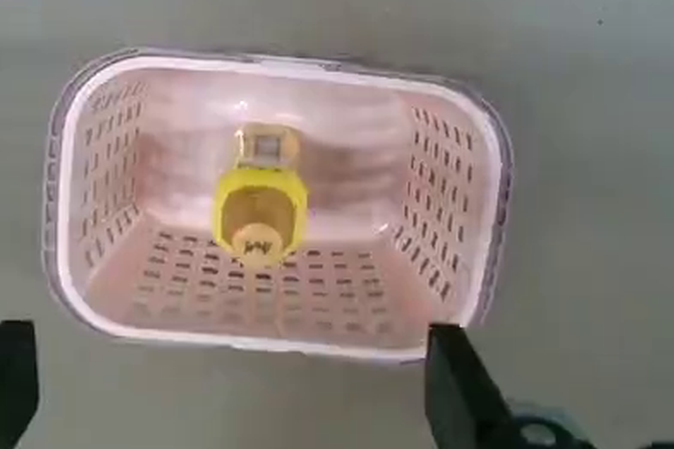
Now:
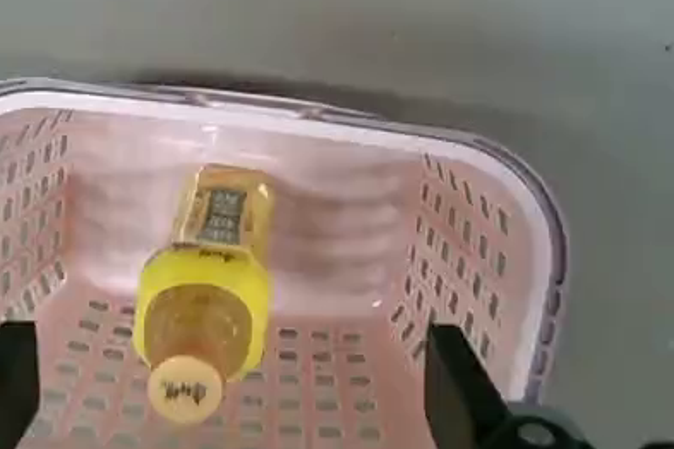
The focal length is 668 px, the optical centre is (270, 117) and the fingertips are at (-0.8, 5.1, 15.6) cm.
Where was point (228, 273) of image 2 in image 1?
[278, 179]
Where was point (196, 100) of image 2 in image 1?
[251, 60]
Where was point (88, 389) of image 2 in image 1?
[169, 285]
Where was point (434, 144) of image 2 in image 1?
[417, 85]
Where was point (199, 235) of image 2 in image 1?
[253, 159]
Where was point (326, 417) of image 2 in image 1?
[347, 301]
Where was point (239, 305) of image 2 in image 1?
[287, 199]
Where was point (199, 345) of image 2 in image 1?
[265, 217]
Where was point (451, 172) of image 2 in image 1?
[434, 115]
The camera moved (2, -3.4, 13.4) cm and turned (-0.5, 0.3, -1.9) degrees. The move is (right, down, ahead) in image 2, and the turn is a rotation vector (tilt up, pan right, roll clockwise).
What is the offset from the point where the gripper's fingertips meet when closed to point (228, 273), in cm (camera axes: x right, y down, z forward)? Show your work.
Match in image 1: (278, 179)
Lens distortion: small
Corrected for the turn = (278, 179) rotated by (0.5, -0.3, 1.9) degrees = (273, 173)
Disparity in y = 173 - 273 = -100 px
Pixels from centre = 173 - 117 = 56 px
Depth = (focal length × move down - pixels from centre × move ahead) / disparity = (668 × (-3.4) - 56 × 13.4) / (-100) = (-2271.2 - 750.4) / (-100) = -3021.6 / (-100) = 30.2 cm
Right of the camera = (x - centre x) × depth / focal length = (228 - 270) × 30.2 / 668 = -1.9 cm
Down from the camera = (y - centre y) × depth / focal length = (273 - 117) × 30.2 / 668 = 7.1 cm
From the fingertips = (right, down, depth) - fingertips = (-1.9, 7.1, 30.2) - (-0.8, 5.1, 15.6) = (-1.1, 2.0, 14.6) cm
Would the fingertips close on that exact spot? no
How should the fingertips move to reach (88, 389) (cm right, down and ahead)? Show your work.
Match in image 1: (169, 285)
Lens distortion: small
Corrected for the turn = (169, 285) rotated by (0.5, -0.3, 1.9) degrees = (160, 275)
Disparity in y = 275 - 389 = -114 px
Pixels from centre = 275 - 117 = 158 px
Depth = (focal length × move down - pixels from centre × move ahead) / disparity = (668 × (-3.4) - 158 × 13.4) / (-114) = (-2271.2 - 2117.2) / (-114) = -4388.4 / (-114) = 38.5 cm
Right of the camera ≈ -10.6 cm
Down from the camera ≈ 15.9 cm
From the fingertips = (right, down, depth) - fingertips = (-10.6, 15.9, 38.5) - (-0.8, 5.1, 15.6) = (-9.8, 10.8, 22.9) cm
Would the fingertips close on that exact spot? no
